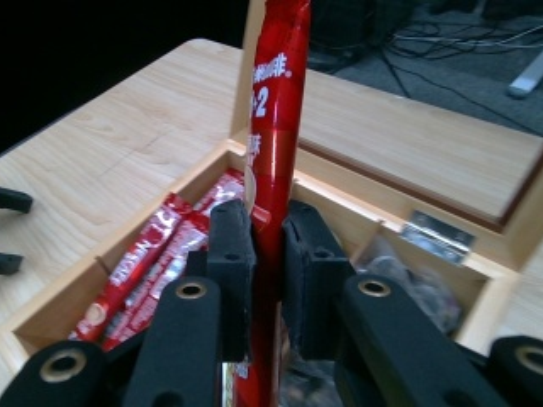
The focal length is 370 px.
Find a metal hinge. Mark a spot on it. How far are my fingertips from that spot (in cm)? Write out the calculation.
Where the fingertips would meet: pixel (259, 225), depth ≈ 11.2 cm
Metal hinge: pixel (438, 238), depth ≈ 23.1 cm
Forward = object depth - fingertip depth = 23.1 - 11.2 = 11.9 cm
Right of the fingertips ≈ 12.2 cm
Down from the fingertips ≈ 1.5 cm
Distance = sqrt(forward^2 + right^2 + down^2) = sqrt(11.9^2 + 12.2^2 + 1.5^2) = 17.1 cm
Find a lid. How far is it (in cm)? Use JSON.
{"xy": [419, 158], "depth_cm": 37.5}
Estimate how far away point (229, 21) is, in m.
1.548
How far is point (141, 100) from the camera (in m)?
0.523
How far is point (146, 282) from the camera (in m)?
0.261
